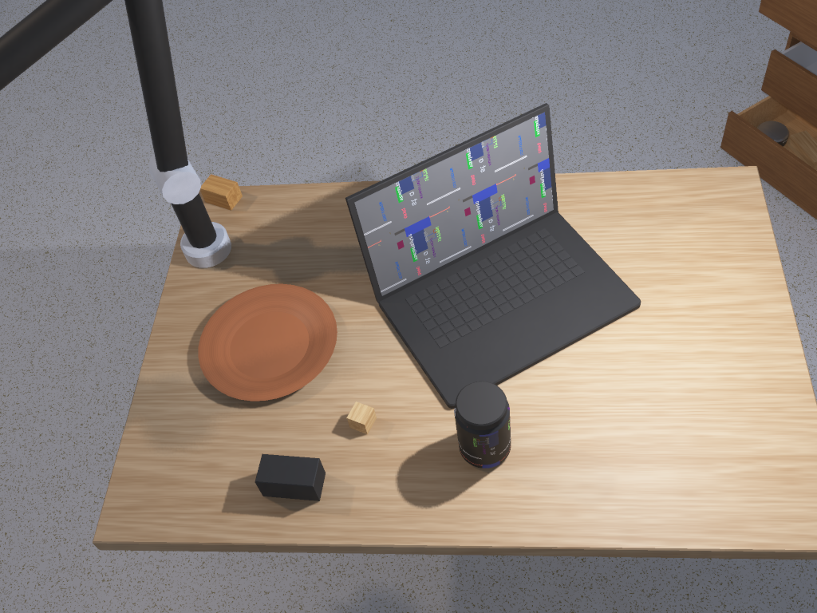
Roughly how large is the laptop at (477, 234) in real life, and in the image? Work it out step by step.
Real size ≈ 34.0 cm
Edge pixels: (439, 153), (538, 362)
Size in the image = √((538 − 439)² + (362 − 153)²) = 231 px
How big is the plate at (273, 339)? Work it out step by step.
Real size ≈ 21.7 cm
Edge pixels: (200, 364), (334, 320)
Size in the image = √((334 − 200)² + (364 − 320)²) = 141 px
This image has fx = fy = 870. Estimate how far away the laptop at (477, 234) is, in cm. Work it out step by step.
Depth = focal length × real size ÷ size in the image = 870 × 34.0 ÷ 231 = 128.1 cm
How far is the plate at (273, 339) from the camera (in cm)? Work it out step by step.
Depth = focal length × real size ÷ size in the image = 870 × 21.7 ÷ 141 = 133.9 cm
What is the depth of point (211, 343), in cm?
137.3
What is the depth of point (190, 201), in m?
1.383
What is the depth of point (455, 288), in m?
1.384
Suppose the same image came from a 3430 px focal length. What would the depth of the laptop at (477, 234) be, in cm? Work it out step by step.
Depth = focal length × real size ÷ size in the image = 3430 × 34.0 ÷ 231 = 504.8 cm
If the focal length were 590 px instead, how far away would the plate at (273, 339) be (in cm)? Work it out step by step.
Depth = focal length × real size ÷ size in the image = 590 × 21.7 ÷ 141 = 90.8 cm
